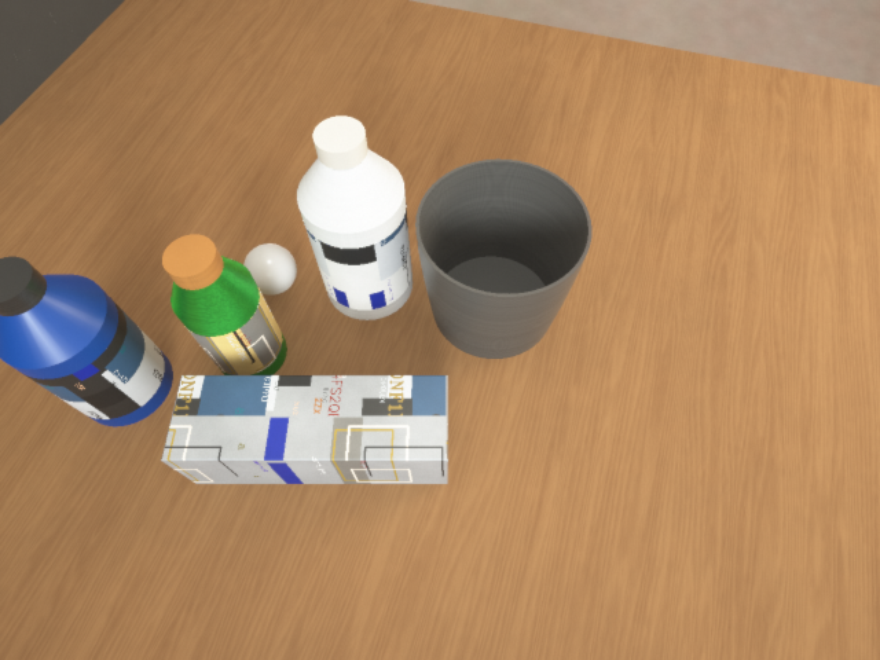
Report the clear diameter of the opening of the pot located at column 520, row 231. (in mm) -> about 107 millimeters
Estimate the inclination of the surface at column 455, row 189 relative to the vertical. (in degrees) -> about 3 degrees
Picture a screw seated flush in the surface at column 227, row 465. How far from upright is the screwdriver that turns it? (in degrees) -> about 88 degrees
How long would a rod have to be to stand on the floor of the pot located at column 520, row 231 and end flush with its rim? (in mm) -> about 97 millimeters
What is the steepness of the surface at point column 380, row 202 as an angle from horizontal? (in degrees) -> about 54 degrees
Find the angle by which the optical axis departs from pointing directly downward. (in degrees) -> about 29 degrees
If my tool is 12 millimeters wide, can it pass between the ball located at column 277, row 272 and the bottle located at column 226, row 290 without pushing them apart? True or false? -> true
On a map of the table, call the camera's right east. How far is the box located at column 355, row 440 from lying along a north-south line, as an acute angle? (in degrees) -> about 89 degrees
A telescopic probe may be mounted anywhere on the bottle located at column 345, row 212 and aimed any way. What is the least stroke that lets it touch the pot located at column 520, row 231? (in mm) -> about 10 millimeters
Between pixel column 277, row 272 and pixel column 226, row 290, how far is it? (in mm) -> about 91 millimeters
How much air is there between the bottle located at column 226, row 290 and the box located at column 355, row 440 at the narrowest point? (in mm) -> about 18 millimeters
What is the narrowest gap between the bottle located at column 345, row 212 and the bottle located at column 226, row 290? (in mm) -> about 45 millimeters
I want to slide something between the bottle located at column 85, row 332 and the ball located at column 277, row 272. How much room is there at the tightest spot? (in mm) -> about 79 millimeters
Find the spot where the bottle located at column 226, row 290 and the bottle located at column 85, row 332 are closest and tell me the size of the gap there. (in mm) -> about 33 millimeters
